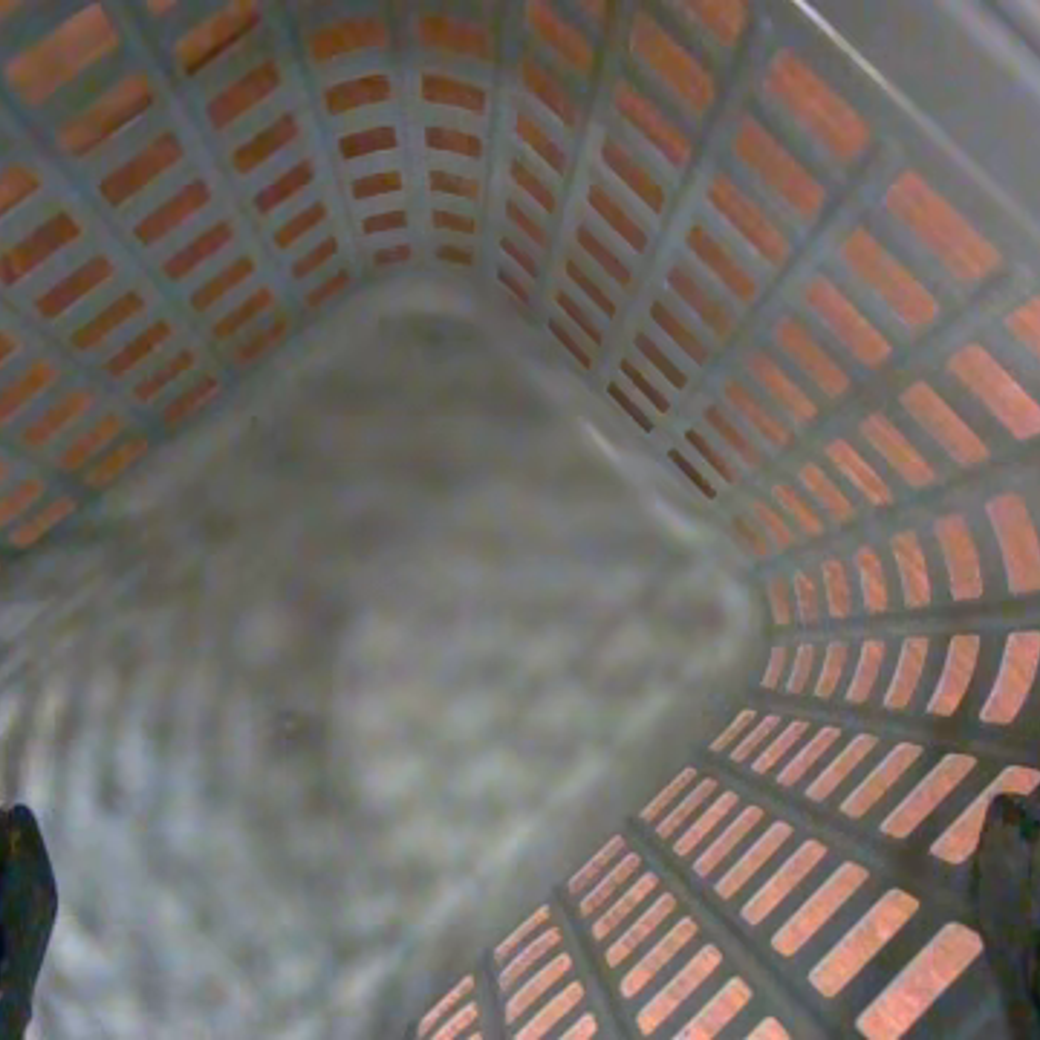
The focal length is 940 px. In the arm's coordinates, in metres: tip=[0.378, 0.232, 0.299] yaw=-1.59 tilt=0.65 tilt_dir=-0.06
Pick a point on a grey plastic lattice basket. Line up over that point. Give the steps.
Grey plastic lattice basket: pixel (975, 322)
Going straight down, the gripper lands at: (498, 746)
Offset right in the image ≈ 0.096 m
Offset up in the image ≈ 0.093 m
Image right, in the arm's axes = (cos(yaw), sin(yaw)) = (cos(-1.59), sin(-1.59)) = (-0.019, -1.000)
Image up, in the arm's axes = (-sin(yaw), cos(yaw)) = (1.000, -0.019)
Move = offset right × image right + offset up × image up = 0.096 × (-0.019, -1.000) + 0.093 × (1.000, -0.019) = (0.091, -0.098) m
Goal = tip + move = (0.378, 0.232) + (0.091, -0.098) = (0.469, 0.134) m
Length of the move = √(0.091² + (-0.098)²) = 0.134 m
Already lined up (within 0.02 m)? 0.134 ≥ 0.02, so no
